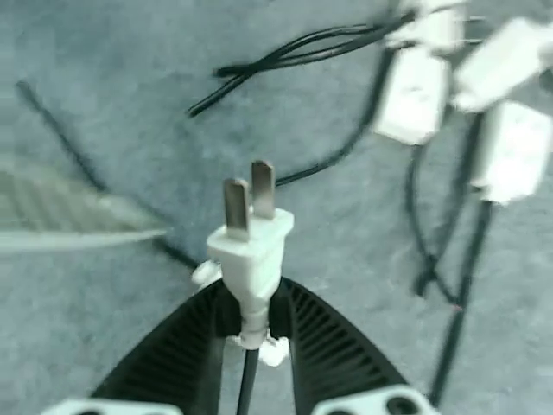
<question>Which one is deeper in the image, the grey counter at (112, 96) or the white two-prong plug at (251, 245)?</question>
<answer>the grey counter</answer>
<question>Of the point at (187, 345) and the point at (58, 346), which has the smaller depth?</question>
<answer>the point at (187, 345)</answer>
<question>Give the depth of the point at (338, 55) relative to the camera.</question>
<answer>~22.7 centimeters</answer>
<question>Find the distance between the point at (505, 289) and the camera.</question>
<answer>~21.0 centimeters</answer>
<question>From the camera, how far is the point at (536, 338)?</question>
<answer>~20.6 centimeters</answer>
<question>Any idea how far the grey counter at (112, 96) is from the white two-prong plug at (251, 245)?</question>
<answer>~15.1 centimeters</answer>
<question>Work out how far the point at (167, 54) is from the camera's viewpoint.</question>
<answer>~21.5 centimeters</answer>
